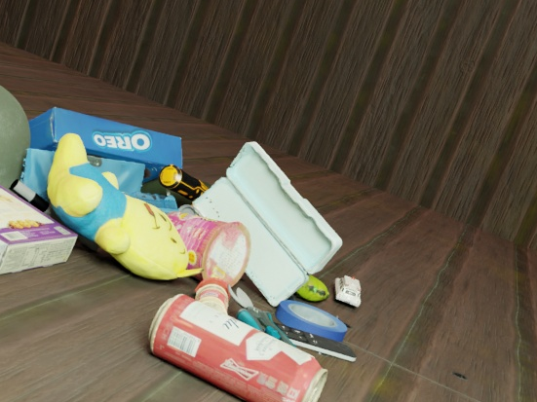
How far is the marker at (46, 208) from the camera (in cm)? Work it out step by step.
Edges: (12, 183), (98, 249)
Actual span across the view ≈ 13.7 cm
Span in pixels = √((98 - 12)² + (249 - 183)²) = 108 px
Focal length ≈ 890 px
Distance from the camera = focal length × actual span / span in pixels = 890 × 13.7 / 108 = 112.9 cm
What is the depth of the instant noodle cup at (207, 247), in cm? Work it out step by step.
Edges: (177, 232), (249, 232)
Actual span across the view ≈ 9.6 cm
Span in pixels = 249 - 177 = 72 px
Distance from the camera = focal length × actual span / span in pixels = 890 × 9.6 / 72 = 118.7 cm
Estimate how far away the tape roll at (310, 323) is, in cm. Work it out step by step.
Edges: (276, 308), (347, 329)
Actual span across the view ≈ 9.8 cm
Span in pixels = √((347 - 276)² + (329 - 308)²) = 74 px
Distance from the camera = focal length × actual span / span in pixels = 890 × 9.8 / 74 = 117.9 cm
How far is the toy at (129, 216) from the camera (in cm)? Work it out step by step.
Edges: (57, 144), (201, 273)
Actual span across the view ≈ 24.0 cm
Span in pixels = √((201 - 57)² + (273 - 144)²) = 193 px
Distance from the camera = focal length × actual span / span in pixels = 890 × 24.0 / 193 = 110.7 cm
